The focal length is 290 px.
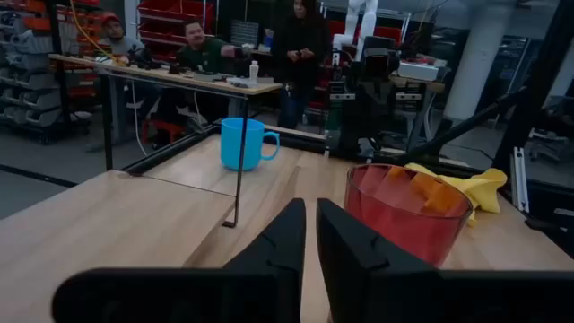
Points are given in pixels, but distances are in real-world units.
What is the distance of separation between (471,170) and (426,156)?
112 millimetres

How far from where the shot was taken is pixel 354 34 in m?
2.595

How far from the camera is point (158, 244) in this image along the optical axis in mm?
289

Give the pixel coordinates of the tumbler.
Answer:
[408,211]

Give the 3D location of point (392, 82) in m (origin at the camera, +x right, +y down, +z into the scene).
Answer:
(0.193, -0.154, 0.540)

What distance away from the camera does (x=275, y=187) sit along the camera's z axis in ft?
1.784

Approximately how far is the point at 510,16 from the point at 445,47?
81.1 cm

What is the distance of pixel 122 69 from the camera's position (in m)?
1.893

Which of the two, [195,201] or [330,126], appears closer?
[195,201]

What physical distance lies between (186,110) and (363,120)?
221.4cm

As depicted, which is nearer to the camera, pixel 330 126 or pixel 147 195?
pixel 147 195

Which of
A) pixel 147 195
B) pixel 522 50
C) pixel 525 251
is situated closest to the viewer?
pixel 147 195

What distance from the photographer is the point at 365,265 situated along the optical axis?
0.062 meters

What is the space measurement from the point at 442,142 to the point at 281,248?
76.8 centimetres

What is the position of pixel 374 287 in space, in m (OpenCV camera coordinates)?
(0.017, 0.024, 0.057)

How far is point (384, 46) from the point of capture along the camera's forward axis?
576mm

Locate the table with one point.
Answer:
(258, 88)

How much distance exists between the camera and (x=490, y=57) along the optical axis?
3.587m

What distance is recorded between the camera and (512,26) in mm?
3602
